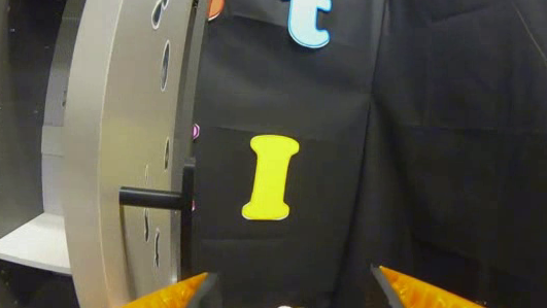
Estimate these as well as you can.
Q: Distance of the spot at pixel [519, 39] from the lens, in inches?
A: Roughly 23.0 inches
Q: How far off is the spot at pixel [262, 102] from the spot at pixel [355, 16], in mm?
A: Roughly 536 millimeters
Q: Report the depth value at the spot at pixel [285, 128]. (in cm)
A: Roughly 104.6 centimeters
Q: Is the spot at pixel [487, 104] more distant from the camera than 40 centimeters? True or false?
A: True
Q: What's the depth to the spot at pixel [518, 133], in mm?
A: Roughly 604 millimeters
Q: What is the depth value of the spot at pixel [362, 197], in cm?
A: Roughly 116.0 centimeters
